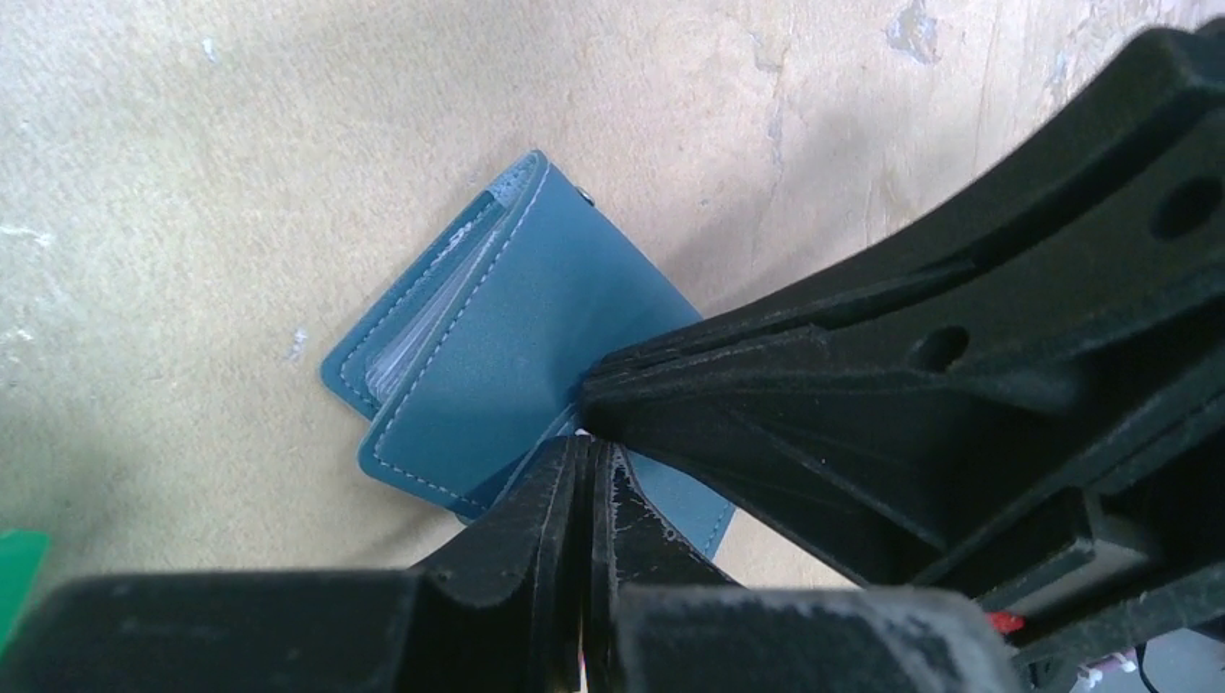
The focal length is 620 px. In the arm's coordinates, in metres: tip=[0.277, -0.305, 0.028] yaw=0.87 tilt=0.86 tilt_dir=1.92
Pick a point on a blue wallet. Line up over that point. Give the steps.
Blue wallet: pixel (533, 292)
Going straight down, the gripper lands at: (546, 430)
Gap right in the picture ≈ -0.011 m
Gap up in the picture ≈ 0.038 m
Picture right, in the arm's axes = (cos(yaw), sin(yaw)) = (cos(0.87), sin(0.87)) = (0.645, 0.764)
Picture up, in the arm's axes = (-sin(yaw), cos(yaw)) = (-0.764, 0.645)
Move = gap right · picture right + gap up · picture up = -0.011 · (0.645, 0.764) + 0.038 · (-0.764, 0.645) = (-0.036, 0.016) m
Goal = tip + move = (0.277, -0.305) + (-0.036, 0.016) = (0.241, -0.289) m
Distance to move = √((-0.036)² + 0.016²) = 0.039 m
Lined up before the move (within 0.02 m)? 0.039 ≥ 0.02, so no
